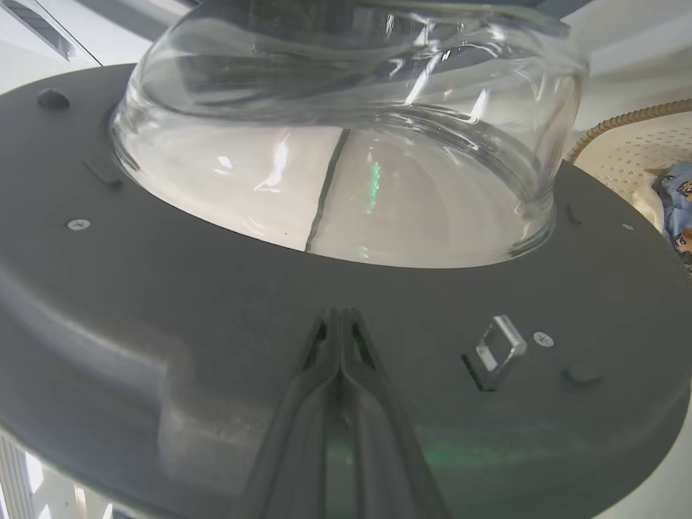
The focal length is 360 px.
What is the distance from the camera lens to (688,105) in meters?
0.34

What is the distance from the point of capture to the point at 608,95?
0.36 meters

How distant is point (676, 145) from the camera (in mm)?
404

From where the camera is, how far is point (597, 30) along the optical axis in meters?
0.26

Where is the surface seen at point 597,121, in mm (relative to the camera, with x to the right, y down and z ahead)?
(302, -166, 432)

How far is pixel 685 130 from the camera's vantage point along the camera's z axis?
37.3cm

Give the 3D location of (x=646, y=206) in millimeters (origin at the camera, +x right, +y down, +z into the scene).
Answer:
(359, -63, 432)

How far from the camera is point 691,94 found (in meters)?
0.32

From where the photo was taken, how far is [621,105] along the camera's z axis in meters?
0.38

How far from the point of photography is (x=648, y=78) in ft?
1.01

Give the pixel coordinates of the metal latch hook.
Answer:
(499, 349)

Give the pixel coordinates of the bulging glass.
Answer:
(344, 144)
